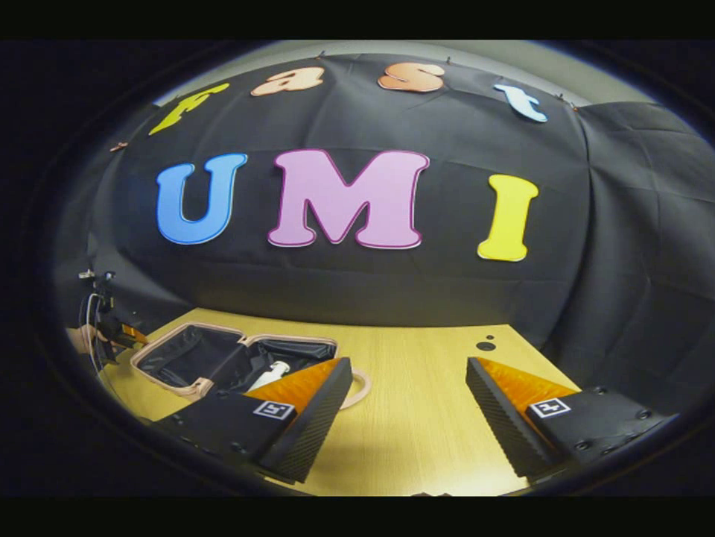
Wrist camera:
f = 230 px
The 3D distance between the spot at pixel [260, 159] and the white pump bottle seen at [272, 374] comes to 57 centimeters.
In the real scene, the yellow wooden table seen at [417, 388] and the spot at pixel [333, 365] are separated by 35 centimeters, point to point.
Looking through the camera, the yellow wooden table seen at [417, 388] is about 38 centimeters away.
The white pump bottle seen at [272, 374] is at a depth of 36 centimeters.
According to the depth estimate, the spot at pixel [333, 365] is 13 centimeters from the camera.
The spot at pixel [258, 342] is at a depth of 46 centimeters.
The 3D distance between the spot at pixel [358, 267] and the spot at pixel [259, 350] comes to 34 centimeters.
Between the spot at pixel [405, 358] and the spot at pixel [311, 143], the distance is 64 centimeters.
